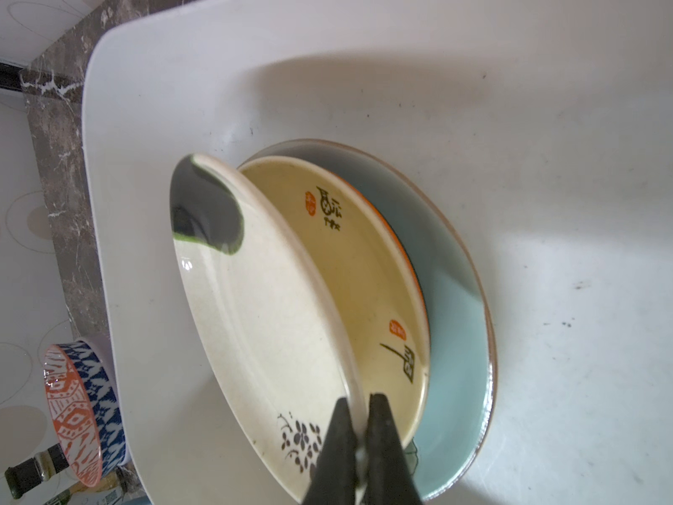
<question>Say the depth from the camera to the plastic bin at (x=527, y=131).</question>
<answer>10 centimetres</answer>
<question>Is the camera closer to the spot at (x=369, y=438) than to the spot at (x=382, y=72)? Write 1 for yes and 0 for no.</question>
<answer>1</answer>
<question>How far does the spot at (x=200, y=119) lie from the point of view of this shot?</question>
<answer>19 centimetres</answer>
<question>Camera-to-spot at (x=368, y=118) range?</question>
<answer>14 centimetres</answer>
